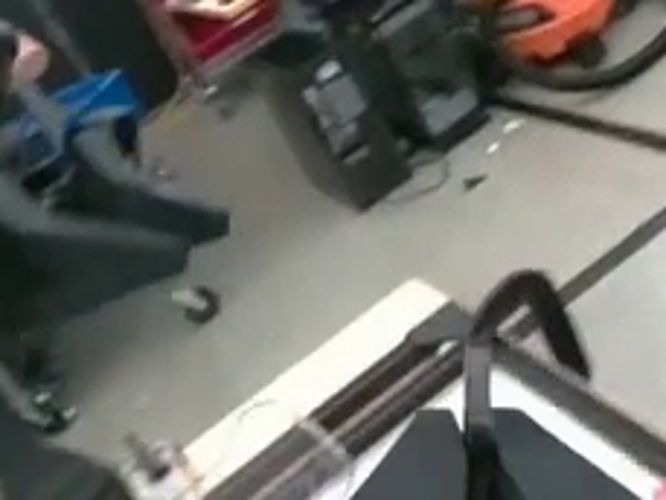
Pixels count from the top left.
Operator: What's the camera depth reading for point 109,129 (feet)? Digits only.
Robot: 1.4
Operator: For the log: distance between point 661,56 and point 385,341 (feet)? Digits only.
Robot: 8.0
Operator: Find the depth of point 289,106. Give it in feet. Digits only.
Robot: 10.4
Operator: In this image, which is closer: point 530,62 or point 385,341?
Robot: point 385,341
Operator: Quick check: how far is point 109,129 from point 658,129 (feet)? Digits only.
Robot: 8.2
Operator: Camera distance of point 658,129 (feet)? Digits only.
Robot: 8.8
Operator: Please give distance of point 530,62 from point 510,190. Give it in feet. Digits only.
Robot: 2.1
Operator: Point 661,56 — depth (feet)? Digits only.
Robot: 9.9
